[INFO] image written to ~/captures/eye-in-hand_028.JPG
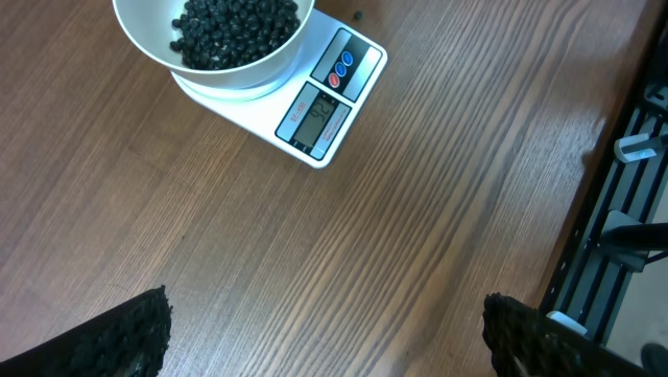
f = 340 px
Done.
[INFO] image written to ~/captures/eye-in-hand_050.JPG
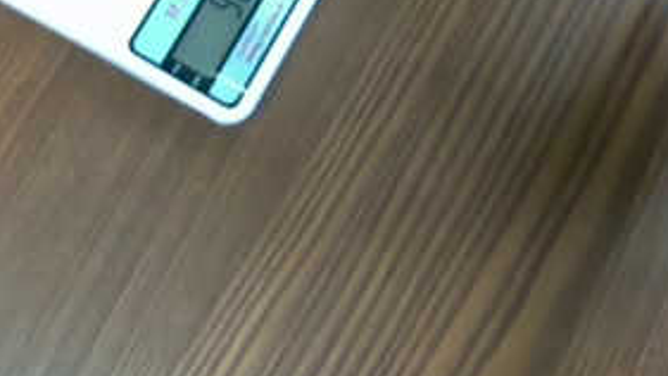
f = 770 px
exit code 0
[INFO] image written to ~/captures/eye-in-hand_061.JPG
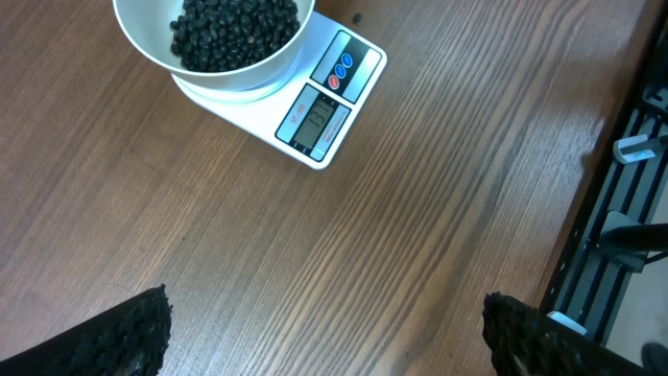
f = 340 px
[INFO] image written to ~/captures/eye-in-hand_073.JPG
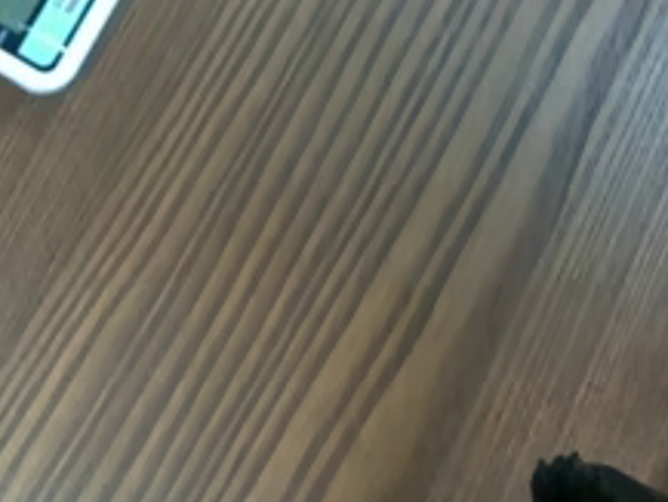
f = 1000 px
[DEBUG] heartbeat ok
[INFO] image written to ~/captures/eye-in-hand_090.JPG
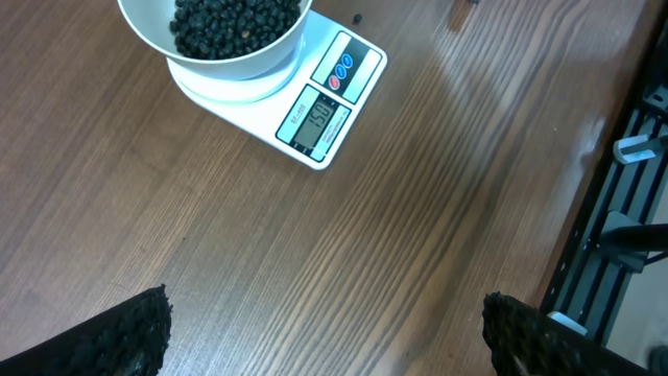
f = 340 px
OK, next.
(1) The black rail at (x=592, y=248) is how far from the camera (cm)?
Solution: 34.4 centimeters.
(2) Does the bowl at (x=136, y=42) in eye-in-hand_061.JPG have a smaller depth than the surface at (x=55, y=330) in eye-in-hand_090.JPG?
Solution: Yes.
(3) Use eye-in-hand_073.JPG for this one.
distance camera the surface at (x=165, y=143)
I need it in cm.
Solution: 35.3 centimeters.
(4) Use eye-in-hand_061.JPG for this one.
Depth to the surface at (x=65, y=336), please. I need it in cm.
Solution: 6.5 centimeters.
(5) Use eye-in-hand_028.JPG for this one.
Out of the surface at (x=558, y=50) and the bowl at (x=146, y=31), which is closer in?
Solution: The bowl at (x=146, y=31).
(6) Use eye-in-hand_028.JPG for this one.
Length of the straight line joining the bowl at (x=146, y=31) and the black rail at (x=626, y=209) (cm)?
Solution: 49.2 centimeters.
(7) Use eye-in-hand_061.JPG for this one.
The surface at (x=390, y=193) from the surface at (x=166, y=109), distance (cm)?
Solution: 25.4 centimeters.
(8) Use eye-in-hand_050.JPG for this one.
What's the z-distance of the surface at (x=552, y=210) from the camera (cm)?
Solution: 36.8 centimeters.
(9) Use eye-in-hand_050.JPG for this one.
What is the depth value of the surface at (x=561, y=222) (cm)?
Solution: 36.7 centimeters.
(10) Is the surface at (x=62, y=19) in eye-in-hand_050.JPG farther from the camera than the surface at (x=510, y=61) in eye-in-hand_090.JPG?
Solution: No.
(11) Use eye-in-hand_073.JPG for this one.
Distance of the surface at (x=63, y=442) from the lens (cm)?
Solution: 33.6 centimeters.
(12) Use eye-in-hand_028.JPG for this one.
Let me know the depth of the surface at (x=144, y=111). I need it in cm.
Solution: 35.8 centimeters.
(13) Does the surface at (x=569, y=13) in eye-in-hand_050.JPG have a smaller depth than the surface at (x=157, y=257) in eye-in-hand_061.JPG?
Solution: No.
